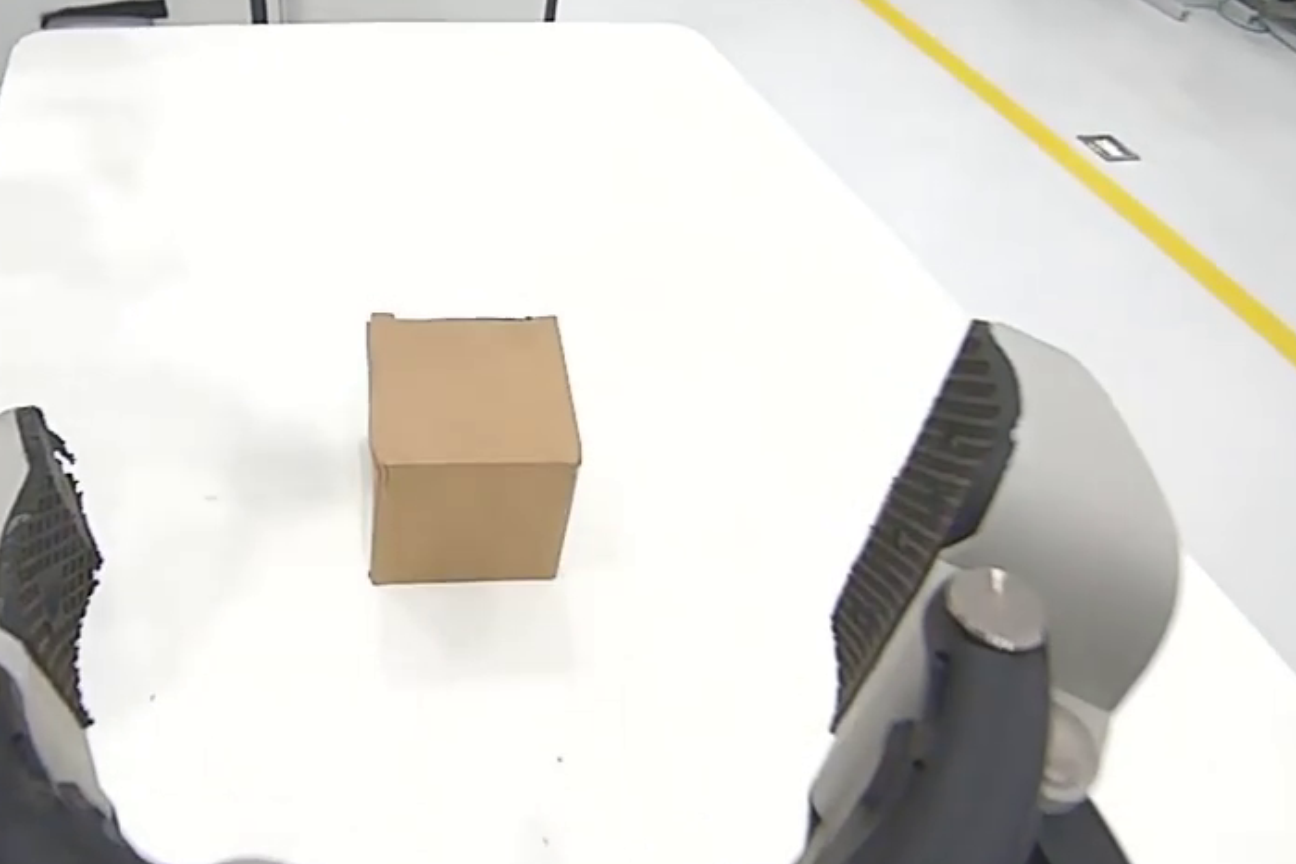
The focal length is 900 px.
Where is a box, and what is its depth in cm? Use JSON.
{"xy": [469, 406], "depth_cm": 34.9}
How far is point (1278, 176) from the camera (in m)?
2.196
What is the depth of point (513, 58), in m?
0.749
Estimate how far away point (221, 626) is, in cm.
36.2
